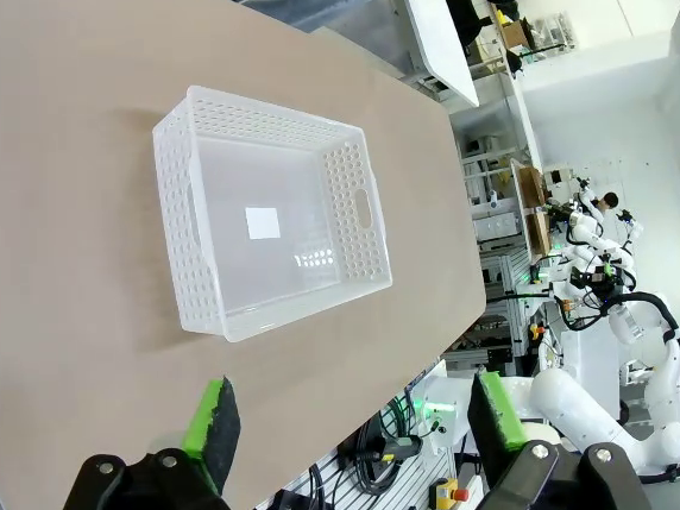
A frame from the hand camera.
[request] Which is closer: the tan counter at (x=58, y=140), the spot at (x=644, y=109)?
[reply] The tan counter at (x=58, y=140)
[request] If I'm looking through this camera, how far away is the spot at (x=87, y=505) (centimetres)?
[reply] Approximately 7.3 centimeters
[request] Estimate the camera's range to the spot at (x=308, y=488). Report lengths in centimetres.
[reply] Approximately 64.0 centimeters
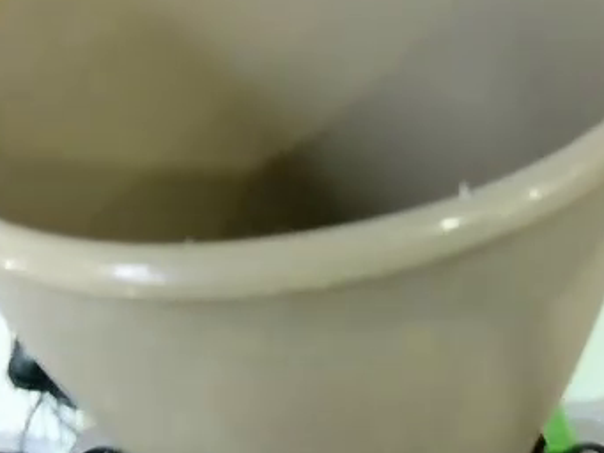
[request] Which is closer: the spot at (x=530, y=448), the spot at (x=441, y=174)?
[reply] The spot at (x=530, y=448)
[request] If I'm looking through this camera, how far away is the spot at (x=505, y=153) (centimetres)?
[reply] Approximately 10.8 centimeters
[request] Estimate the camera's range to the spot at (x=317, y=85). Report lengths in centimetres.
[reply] Approximately 12.0 centimeters
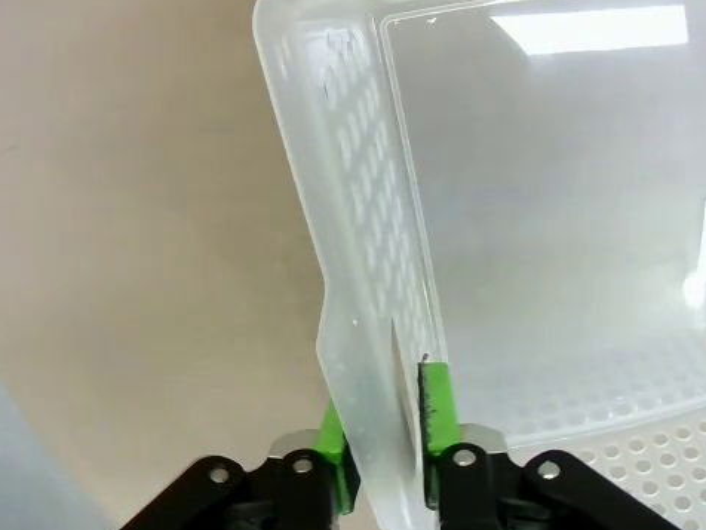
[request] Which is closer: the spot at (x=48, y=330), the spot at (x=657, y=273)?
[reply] The spot at (x=657, y=273)
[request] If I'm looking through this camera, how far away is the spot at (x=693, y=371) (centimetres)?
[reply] Approximately 19.7 centimeters
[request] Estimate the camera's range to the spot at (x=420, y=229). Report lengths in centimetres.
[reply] Approximately 17.4 centimeters
